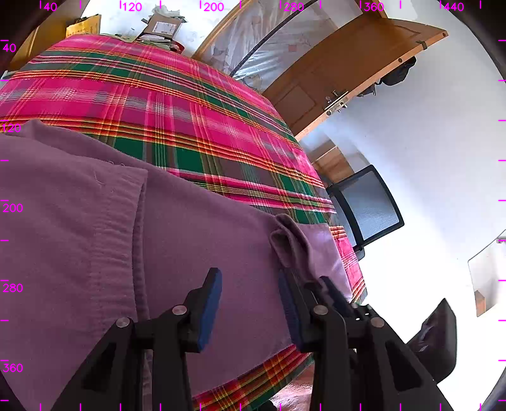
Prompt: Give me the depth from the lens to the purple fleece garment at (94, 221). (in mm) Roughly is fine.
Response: approx. 92 mm

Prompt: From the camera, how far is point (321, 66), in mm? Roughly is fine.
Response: approx. 1027 mm

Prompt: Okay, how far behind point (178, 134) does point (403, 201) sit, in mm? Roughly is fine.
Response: approx. 685 mm

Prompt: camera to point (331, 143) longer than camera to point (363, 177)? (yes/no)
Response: yes

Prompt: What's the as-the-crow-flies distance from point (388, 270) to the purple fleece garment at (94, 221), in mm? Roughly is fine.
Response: approx. 1330 mm

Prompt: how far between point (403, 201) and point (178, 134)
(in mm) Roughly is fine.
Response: approx. 1234 mm

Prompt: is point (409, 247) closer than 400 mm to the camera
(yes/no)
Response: no

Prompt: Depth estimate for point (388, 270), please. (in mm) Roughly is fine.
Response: approx. 964 mm

